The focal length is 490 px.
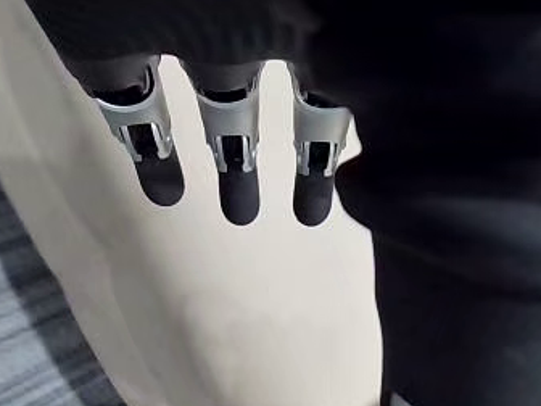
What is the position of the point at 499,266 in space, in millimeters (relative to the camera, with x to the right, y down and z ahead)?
(25, 7, 49)

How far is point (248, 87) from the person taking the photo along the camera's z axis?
5.95 inches

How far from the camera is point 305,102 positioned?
0.436 ft

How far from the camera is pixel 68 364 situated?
1.984 ft

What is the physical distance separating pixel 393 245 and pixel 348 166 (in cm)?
1.2

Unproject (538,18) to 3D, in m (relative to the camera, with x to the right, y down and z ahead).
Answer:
(0.024, -0.016, 0.044)

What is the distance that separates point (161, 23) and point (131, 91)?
0.058 m

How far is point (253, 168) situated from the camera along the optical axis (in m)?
0.180

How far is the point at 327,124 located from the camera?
13.9cm

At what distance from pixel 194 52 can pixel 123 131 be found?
7.5cm

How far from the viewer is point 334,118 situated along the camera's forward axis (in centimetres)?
13.6

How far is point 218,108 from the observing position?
154 mm

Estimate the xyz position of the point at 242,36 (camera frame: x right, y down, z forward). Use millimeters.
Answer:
(-4, -23, 76)

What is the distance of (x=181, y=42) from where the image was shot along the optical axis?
0.082 metres

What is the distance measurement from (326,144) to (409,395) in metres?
0.093

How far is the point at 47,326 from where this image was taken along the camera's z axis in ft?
1.995

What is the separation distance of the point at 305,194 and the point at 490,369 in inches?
4.75
